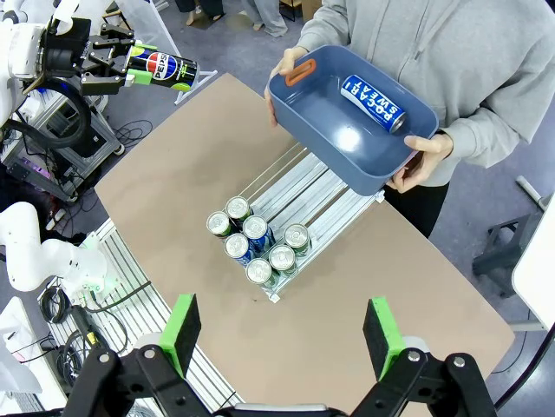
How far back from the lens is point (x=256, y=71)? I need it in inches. Point (x=256, y=71) is at a depth of 81.5 inches.
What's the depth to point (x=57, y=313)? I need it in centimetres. The depth of point (x=57, y=313) is 90.3 centimetres.
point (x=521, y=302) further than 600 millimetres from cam Yes
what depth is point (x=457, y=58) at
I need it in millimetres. From where the picture was taken, point (x=457, y=58) is about 432 millimetres away.
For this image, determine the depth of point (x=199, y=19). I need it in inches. Seen from the camera, point (x=199, y=19) lies at a depth of 93.9 inches.
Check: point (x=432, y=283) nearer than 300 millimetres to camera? No
